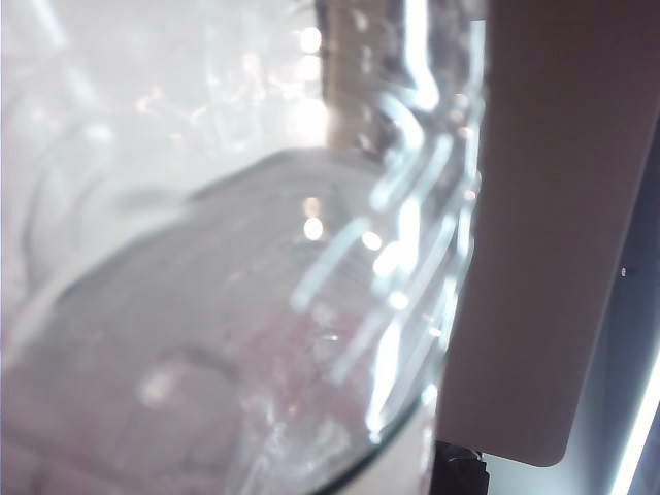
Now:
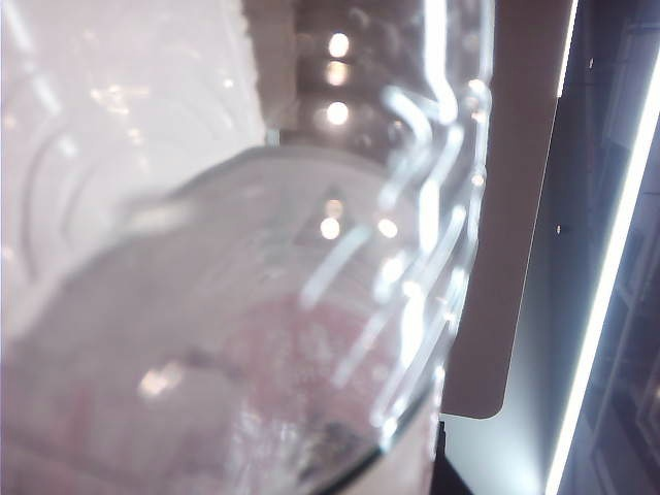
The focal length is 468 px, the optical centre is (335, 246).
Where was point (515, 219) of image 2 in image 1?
[592, 263]
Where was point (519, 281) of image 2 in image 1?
[591, 327]
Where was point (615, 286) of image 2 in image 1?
out of view
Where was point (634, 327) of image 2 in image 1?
out of view
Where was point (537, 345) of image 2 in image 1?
[593, 393]
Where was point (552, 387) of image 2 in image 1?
[606, 439]
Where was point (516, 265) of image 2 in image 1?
[589, 311]
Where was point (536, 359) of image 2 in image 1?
[591, 407]
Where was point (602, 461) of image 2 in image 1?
out of view
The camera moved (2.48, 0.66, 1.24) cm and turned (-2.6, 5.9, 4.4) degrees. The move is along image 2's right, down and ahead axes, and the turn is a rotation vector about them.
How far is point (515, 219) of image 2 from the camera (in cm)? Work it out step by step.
Match in image 1: (592, 263)
Lens distortion: small
Without the rotation = (592, 263) rotated by (2.6, -5.9, -4.4) degrees = (532, 224)
Parallax in x = 532 - 515 = 17 px
Pixels from centre = 532 - 335 = 197 px
Depth = (focal length · move right - pixels from centre · move ahead) / parallax = (468 · 2.48 - 197 · 1.24) / 17 = (1160.64 - 244.28) / 17 = 916.36 / 17 = 53.9 cm
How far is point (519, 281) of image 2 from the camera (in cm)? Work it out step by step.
Match in image 1: (591, 327)
Lens distortion: small
Without the rotation = (591, 327) rotated by (2.6, -5.9, -4.4) degrees = (535, 285)
Parallax in x = 535 - 519 = 16 px
Pixels from centre = 535 - 335 = 200 px
Depth = (focal length · move right - pixels from centre · move ahead) / parallax = (468 · 2.48 - 200 · 1.24) / 16 = (1160.64 - 248) / 16 = 912.64 / 16 = 57.0 cm
